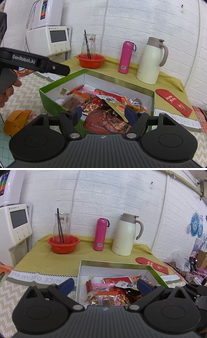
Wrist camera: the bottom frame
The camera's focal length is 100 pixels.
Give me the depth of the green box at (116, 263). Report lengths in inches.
13.6 in
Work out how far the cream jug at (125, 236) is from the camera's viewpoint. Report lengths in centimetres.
55.9 cm
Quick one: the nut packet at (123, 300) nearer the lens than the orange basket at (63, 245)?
yes
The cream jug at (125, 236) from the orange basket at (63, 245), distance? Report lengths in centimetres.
35.1 cm
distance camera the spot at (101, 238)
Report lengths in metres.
0.573 m
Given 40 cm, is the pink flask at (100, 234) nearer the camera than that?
no
